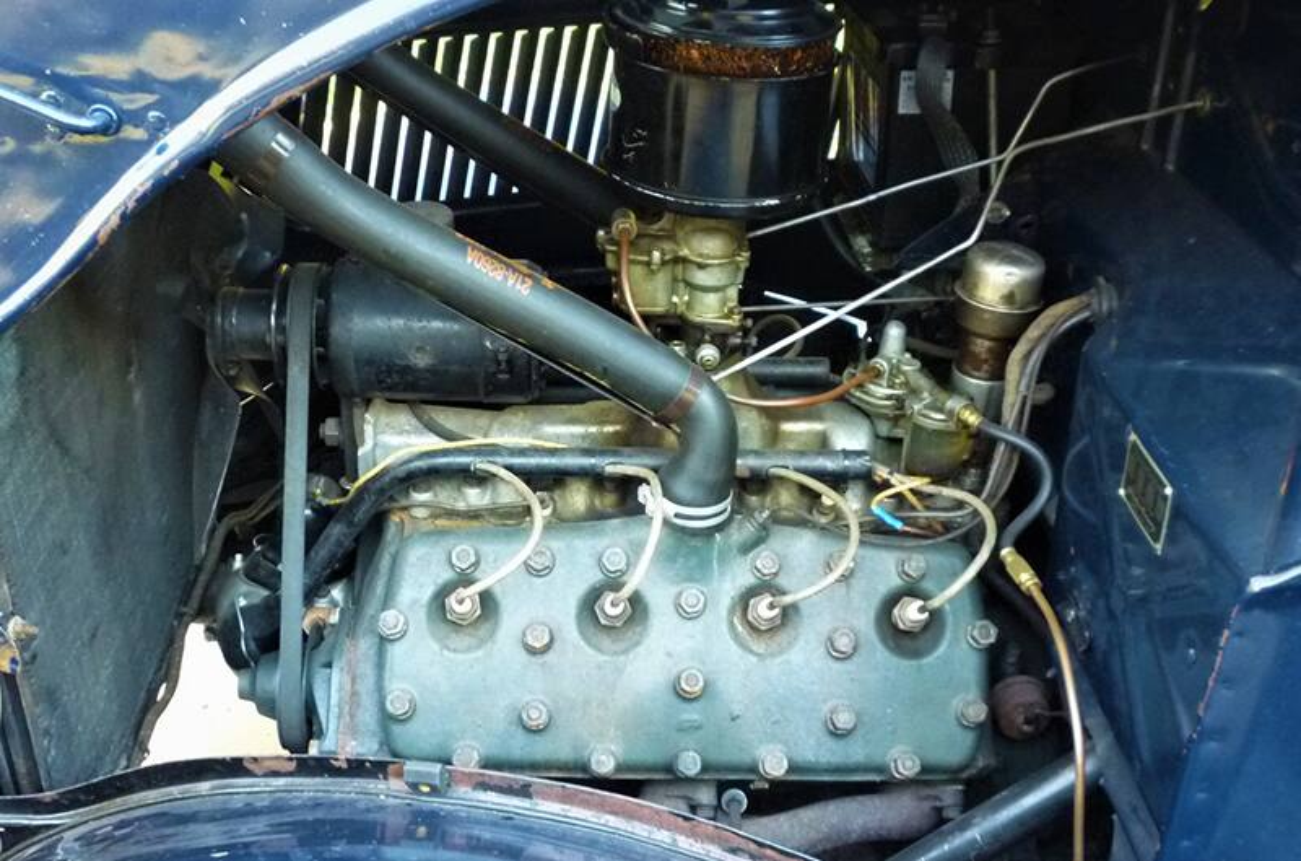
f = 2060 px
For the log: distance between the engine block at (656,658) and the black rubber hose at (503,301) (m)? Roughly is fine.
0.3
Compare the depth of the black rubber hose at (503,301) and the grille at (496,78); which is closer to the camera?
black rubber hose
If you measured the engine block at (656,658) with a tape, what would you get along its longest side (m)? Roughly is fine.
0.5
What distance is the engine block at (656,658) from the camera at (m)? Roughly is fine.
1.6
